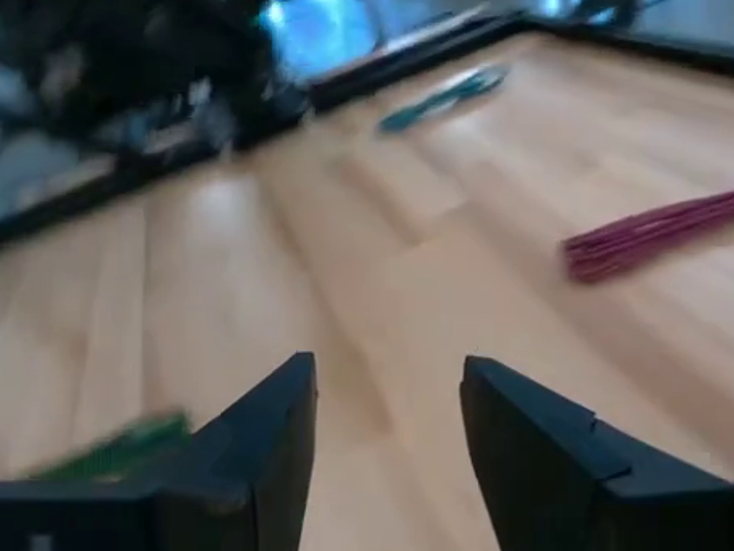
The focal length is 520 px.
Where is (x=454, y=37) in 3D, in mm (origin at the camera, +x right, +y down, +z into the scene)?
(114, -309, 688)

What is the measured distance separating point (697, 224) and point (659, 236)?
26mm

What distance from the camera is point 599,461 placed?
0.065 meters

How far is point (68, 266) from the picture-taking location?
50.5cm

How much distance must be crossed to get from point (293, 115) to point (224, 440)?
0.608 metres

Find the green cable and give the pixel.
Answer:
[116,448]

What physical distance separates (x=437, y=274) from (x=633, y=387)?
0.453ft

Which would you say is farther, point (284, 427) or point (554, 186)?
point (554, 186)

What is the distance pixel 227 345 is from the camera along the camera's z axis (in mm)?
354

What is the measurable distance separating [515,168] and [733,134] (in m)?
0.155

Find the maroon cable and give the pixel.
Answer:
(712, 215)

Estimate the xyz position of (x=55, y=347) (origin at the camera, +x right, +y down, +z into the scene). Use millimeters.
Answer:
(-248, 57, 404)

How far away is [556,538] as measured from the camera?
0.232ft

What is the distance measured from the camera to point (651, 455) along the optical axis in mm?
67

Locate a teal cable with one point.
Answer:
(443, 94)

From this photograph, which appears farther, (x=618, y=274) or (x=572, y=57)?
(x=572, y=57)

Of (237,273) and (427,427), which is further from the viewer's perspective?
(237,273)

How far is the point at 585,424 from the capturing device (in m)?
0.076

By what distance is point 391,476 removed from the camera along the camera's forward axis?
10.29 inches

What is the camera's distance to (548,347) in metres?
0.300
